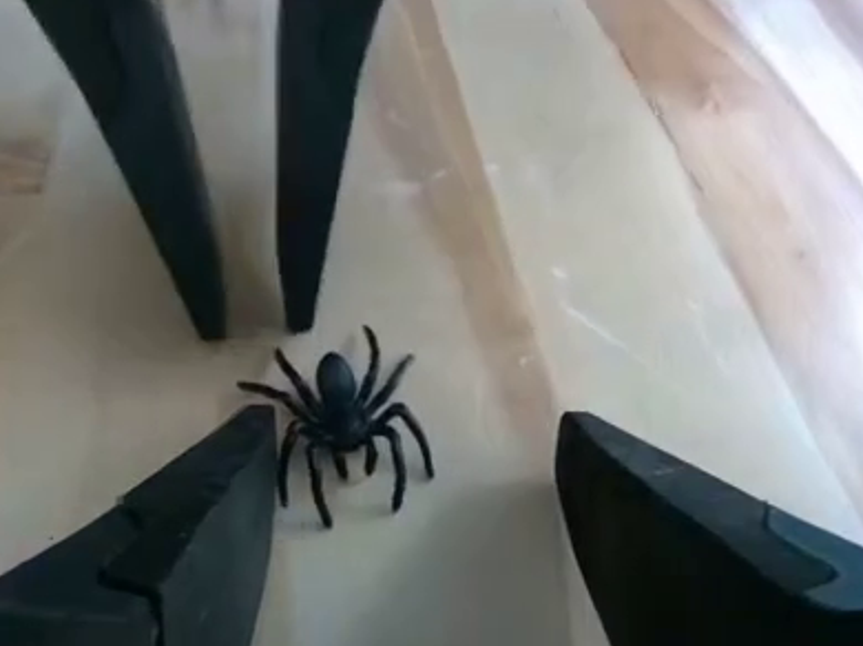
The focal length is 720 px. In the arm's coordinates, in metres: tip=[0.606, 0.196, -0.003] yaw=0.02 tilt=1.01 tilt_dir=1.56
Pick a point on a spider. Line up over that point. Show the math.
Spider: at (337, 417)
Spot straight below the gripper: (438, 459)
Offset right in the picture ≈ -0.016 m
Offset up in the picture ≈ 0.001 m
Picture right, in the arm's axes = (cos(yaw), sin(yaw)) = (cos(0.02), sin(0.02)) = (1.000, 0.020)
Picture up, in the arm's axes = (-sin(yaw), cos(yaw)) = (-0.020, 1.000)
Move = offset right · picture right + offset up · picture up = -0.016 · (1.000, 0.020) + 0.001 · (-0.020, 1.000) = (-0.016, 0.001) m
New position = tip + move = (0.606, 0.196) + (-0.016, 0.001) = (0.590, 0.197) m
Distance to move = √((-0.016)² + 0.001²) = 0.016 m
Lined up before the move (within 0.02 m)? 0.016 < 0.02, so yes
